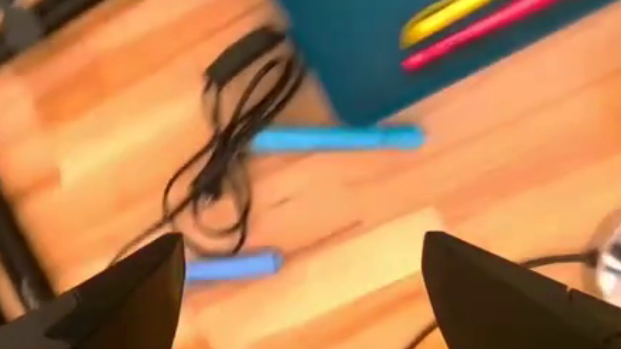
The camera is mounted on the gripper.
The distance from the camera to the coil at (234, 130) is thirty-three centimetres.
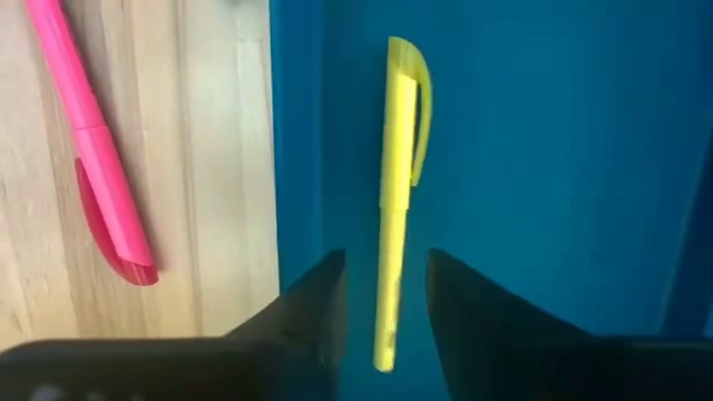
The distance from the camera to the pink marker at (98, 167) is thirteen centimetres.
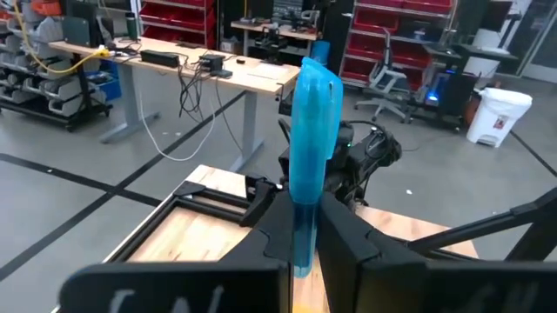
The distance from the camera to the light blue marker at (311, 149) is nine centimetres.
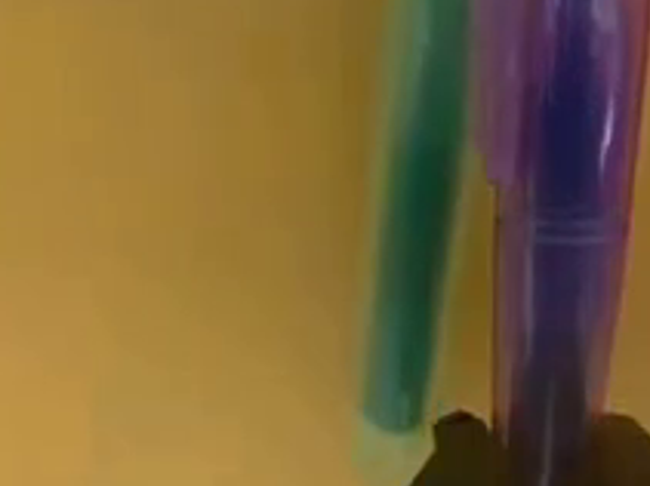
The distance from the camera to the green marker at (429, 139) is eleven centimetres.
